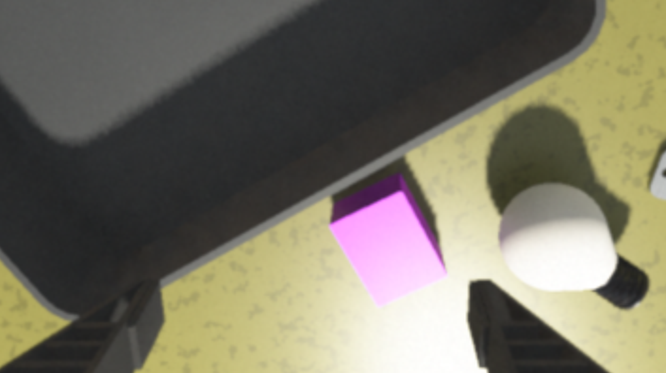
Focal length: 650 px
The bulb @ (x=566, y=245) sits 0.21 metres from the camera.
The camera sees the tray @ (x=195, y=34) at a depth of 0.22 metres.
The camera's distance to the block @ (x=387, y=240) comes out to 0.23 metres.
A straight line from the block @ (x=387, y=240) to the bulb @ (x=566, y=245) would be 0.06 metres long.
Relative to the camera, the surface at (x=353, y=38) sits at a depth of 0.22 metres.
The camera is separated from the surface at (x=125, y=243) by 0.25 metres.
